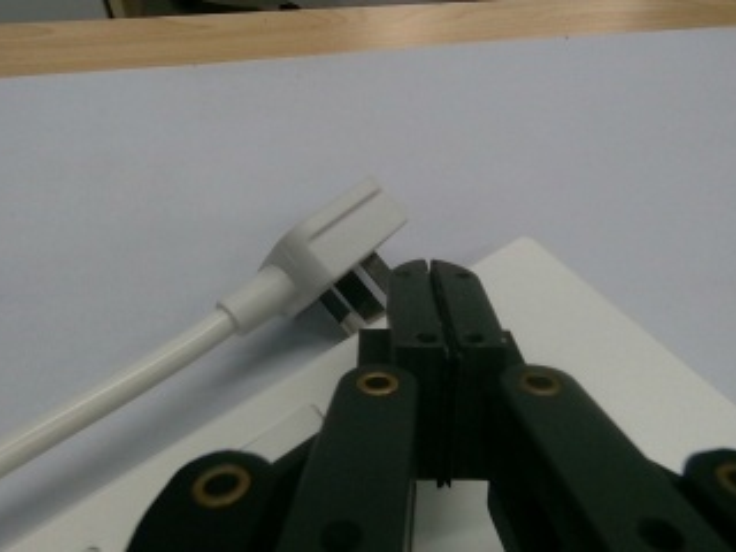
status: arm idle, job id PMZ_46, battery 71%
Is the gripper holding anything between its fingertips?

No, nothing held.

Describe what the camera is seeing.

A black gripper with closed fingers is over a flat white object, next to a white plug and cable on a pale surface with a wooden edge behind.

the plug at <336, 244> or the spot at <440, 70> nearer to camera
Answer in a sentence.

The nearer one is the plug at <336, 244>.

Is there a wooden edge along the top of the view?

Yes, a light wood strip runs across the top.

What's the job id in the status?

PMZ_46

